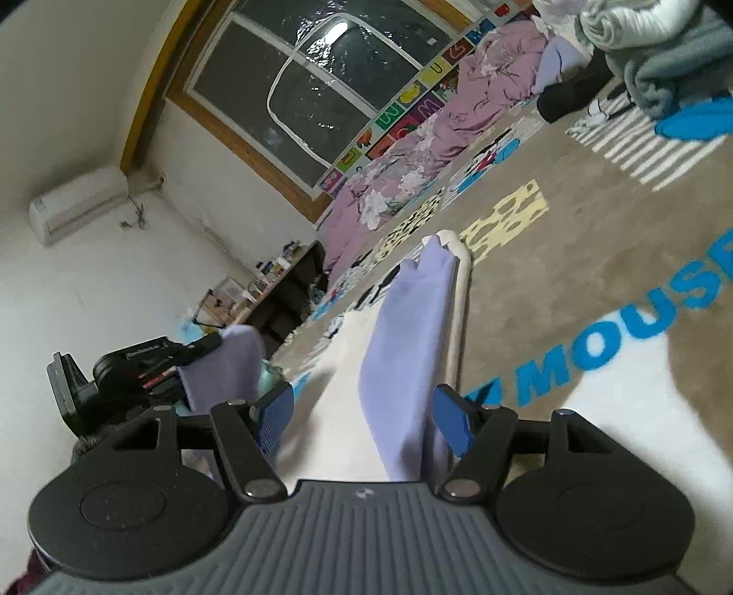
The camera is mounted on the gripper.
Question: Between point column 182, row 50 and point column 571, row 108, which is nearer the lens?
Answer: point column 571, row 108

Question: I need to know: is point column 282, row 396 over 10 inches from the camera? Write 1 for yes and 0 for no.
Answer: 0

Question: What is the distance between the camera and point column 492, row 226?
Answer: 14.8 inches

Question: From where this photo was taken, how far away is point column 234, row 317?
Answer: 80.1 inches

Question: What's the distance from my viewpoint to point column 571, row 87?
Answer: 15.4 inches

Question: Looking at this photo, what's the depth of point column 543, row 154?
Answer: 15.7 inches

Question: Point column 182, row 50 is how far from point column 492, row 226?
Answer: 97.5 inches

